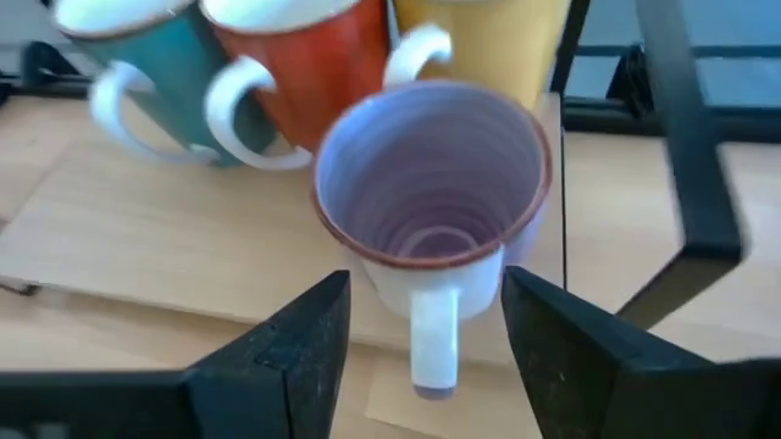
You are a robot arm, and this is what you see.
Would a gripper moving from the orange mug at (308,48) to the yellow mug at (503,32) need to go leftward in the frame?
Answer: No
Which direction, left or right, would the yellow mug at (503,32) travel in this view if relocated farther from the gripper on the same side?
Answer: Right
